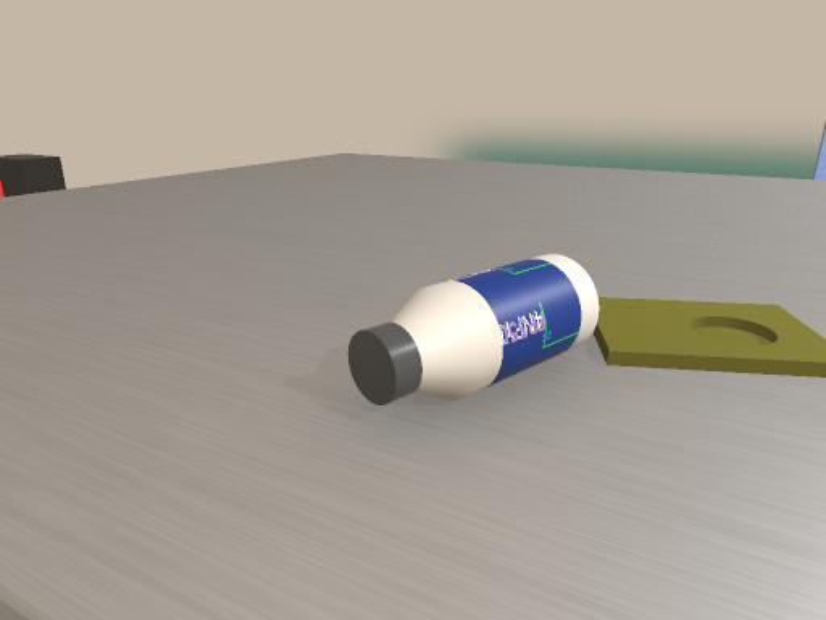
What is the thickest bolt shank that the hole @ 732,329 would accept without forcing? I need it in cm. 4.2 cm
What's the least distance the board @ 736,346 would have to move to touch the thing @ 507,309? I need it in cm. 1.0 cm
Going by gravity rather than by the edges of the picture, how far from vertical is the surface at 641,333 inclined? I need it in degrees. 90 degrees
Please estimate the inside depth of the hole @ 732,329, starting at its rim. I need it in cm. 0.6 cm
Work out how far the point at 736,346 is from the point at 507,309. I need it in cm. 13.0 cm
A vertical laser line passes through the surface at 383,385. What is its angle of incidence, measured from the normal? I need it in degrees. 90 degrees
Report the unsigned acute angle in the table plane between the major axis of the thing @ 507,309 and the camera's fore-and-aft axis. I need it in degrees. 48 degrees
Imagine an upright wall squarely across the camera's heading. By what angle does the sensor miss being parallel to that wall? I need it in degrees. 20 degrees
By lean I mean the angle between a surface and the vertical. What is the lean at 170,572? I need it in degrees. 90 degrees
